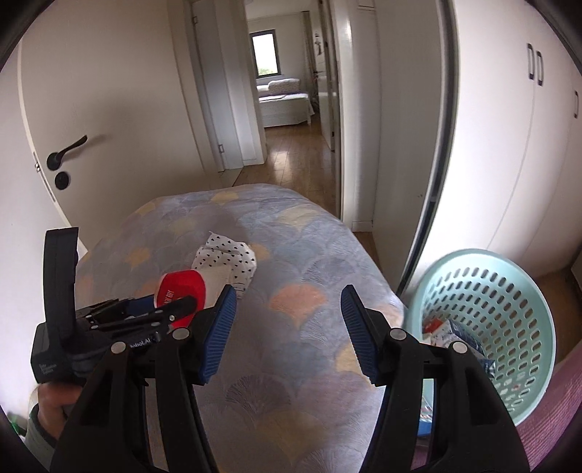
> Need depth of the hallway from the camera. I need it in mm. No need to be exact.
around 2486mm
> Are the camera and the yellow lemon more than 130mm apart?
not in frame
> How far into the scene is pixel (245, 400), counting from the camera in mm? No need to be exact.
around 153mm
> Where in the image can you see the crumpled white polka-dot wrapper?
(226, 258)
